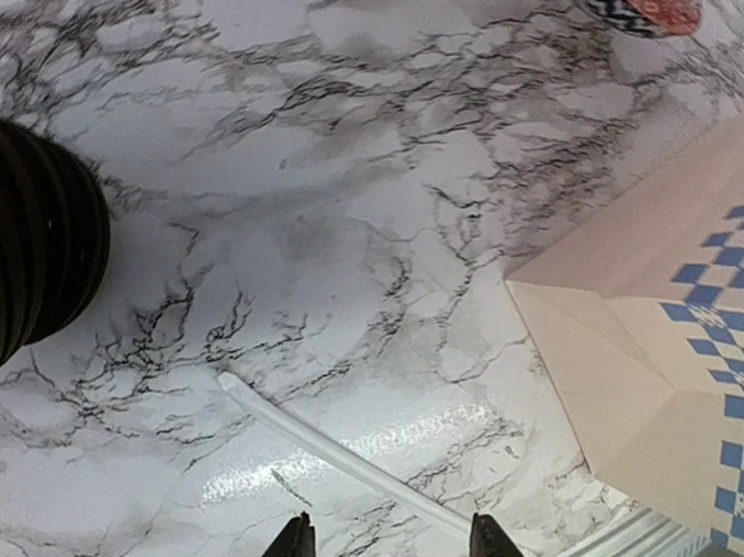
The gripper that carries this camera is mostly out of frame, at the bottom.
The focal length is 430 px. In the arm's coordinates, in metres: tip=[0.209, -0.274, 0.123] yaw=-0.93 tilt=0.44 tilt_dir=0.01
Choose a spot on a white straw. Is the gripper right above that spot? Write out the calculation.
White straw: at (268, 413)
Spot straight below the gripper: (328, 407)
Offset right in the image: about -0.028 m
Offset up in the image: about -0.001 m
Image right, in the arm's axes = (cos(yaw), sin(yaw)) = (cos(-0.93), sin(-0.93)) = (0.598, -0.802)
Image up, in the arm's axes = (-sin(yaw), cos(yaw)) = (0.802, 0.598)
Move = offset right * image right + offset up * image up = -0.028 * (0.598, -0.802) + (-0.001) * (0.802, 0.598) = (-0.018, 0.022) m
Target = tip + move = (0.209, -0.274) + (-0.018, 0.022) = (0.191, -0.252) m
Length of the move = sqrt((-0.018)^2 + 0.022^2) = 0.028 m
Lined up (within 0.02 m)? 0.028 >= 0.02, so no
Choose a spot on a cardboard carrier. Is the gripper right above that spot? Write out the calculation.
Cardboard carrier: at (653, 310)
Spot straight below the gripper: (328, 407)
Offset right in the image: about 0.104 m
Offset up in the image: about 0.049 m
Image right, in the arm's axes = (cos(yaw), sin(yaw)) = (cos(-0.93), sin(-0.93)) = (0.598, -0.802)
Image up, in the arm's axes = (-sin(yaw), cos(yaw)) = (0.802, 0.598)
Move = offset right * image right + offset up * image up = 0.104 * (0.598, -0.802) + 0.049 * (0.802, 0.598) = (0.101, -0.054) m
Target = tip + move = (0.209, -0.274) + (0.101, -0.054) = (0.310, -0.328) m
Length of the move = sqrt(0.101^2 + (-0.054)^2) = 0.115 m
Lined up (within 0.02 m)? 0.115 >= 0.02, so no
